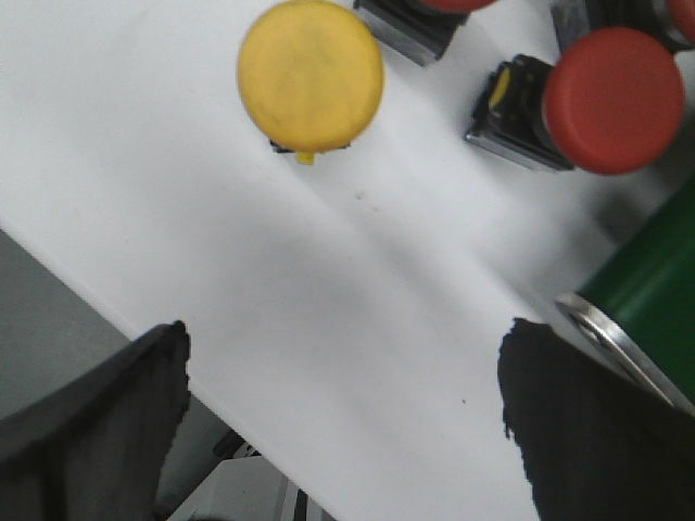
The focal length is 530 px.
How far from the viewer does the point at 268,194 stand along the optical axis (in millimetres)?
214

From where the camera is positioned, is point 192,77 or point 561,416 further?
point 192,77

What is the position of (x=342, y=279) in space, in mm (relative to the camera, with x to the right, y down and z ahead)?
(-2, 18, 221)

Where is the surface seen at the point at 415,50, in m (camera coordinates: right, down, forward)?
(0.024, -0.068, 0.195)

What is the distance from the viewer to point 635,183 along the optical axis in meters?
0.226

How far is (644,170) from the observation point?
0.741ft

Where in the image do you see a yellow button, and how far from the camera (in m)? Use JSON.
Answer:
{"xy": [312, 74], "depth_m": 0.140}

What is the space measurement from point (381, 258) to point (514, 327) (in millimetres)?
105

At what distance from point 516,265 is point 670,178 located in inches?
2.95

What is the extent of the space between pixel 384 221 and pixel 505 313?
66 mm

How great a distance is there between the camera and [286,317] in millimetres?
221

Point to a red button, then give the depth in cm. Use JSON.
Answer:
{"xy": [610, 100], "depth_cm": 14.4}

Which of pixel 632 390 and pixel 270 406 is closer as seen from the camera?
pixel 632 390

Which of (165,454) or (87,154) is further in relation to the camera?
(87,154)

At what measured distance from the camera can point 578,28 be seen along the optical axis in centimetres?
20.0

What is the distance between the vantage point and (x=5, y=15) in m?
0.198

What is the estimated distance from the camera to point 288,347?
0.729 ft

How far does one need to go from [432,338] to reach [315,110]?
0.124 m

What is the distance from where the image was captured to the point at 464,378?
0.230 meters
